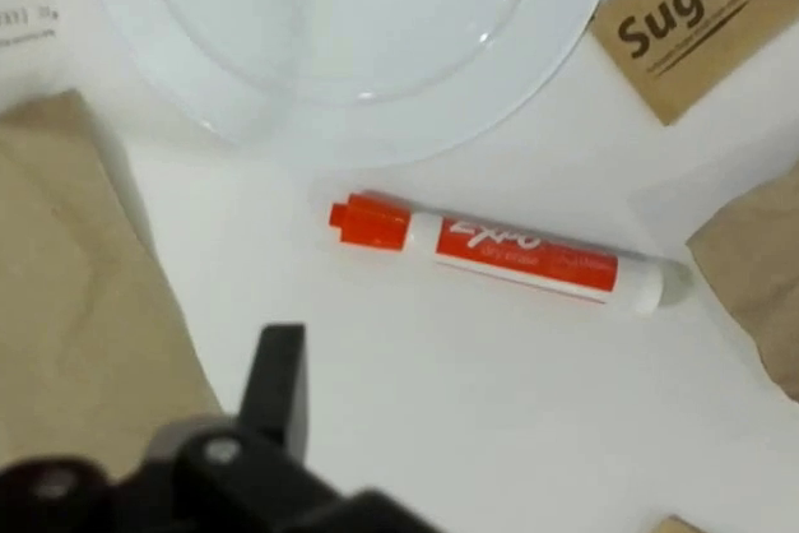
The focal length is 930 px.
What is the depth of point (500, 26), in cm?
32.4
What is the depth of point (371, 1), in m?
0.325
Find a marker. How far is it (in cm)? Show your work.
Pixel: (608, 278)
Edge pixels: (330, 216), (663, 291)
Size in pixels = √((663 - 330)² + (291 - 216)²) = 341 px
Actual size ≈ 12.6 cm
Depth = focal length × actual size / size in pixels = 930 × 12.6 / 341 = 34.4 cm
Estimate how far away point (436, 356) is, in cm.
36.7
